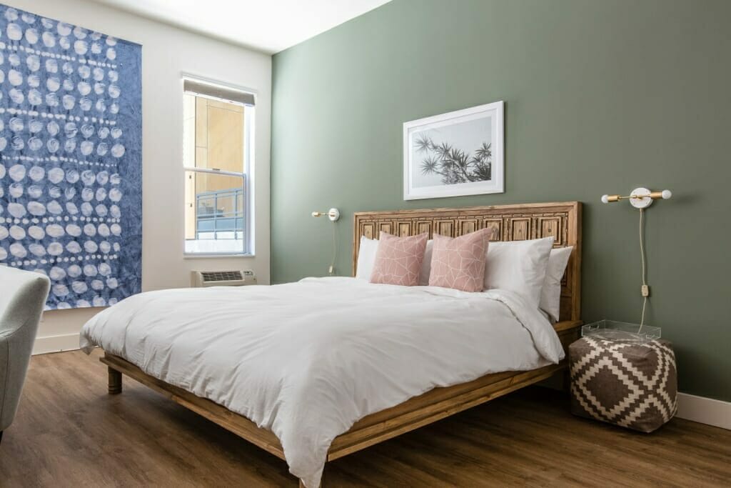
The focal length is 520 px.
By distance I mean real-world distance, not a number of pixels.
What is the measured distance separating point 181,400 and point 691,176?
9.29ft

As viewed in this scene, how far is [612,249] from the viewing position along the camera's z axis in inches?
121

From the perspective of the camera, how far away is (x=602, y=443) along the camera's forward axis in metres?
2.44

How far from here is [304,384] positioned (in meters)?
1.73

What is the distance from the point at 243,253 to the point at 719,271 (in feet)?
13.9

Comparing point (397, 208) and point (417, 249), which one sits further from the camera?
point (397, 208)

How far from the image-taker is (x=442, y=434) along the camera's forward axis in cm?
255

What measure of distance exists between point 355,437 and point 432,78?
3.03m

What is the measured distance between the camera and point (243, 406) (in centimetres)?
190

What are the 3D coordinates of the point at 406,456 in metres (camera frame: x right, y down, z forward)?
(0.18, 0.93, 2.28)

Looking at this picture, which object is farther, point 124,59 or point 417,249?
point 124,59

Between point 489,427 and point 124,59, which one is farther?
point 124,59

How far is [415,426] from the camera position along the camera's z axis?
215 cm

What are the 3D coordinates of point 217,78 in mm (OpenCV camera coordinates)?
(-1480, -1655, 5215)

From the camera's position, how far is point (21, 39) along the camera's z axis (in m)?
4.06

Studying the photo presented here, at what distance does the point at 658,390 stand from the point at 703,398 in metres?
0.46

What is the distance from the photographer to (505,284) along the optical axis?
123 inches

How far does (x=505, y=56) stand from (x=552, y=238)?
1361mm

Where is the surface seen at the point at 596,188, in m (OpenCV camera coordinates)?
(1.40, -0.33, 3.16)

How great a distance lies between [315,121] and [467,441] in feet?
11.8

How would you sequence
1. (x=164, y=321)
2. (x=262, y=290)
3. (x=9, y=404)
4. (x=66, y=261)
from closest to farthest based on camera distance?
(x=9, y=404), (x=164, y=321), (x=262, y=290), (x=66, y=261)

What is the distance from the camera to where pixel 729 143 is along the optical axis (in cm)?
266

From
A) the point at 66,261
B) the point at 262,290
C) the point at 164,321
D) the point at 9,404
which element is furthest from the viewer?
the point at 66,261
